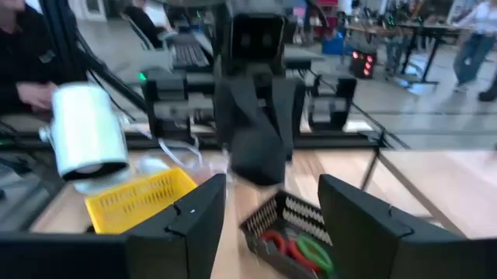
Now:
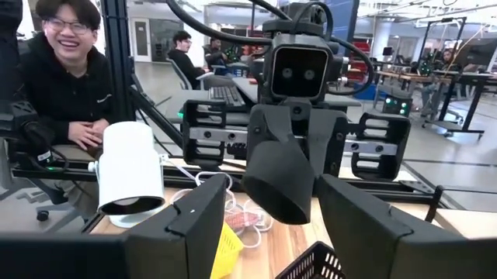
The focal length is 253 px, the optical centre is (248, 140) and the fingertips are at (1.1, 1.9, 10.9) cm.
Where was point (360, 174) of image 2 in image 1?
[316, 127]
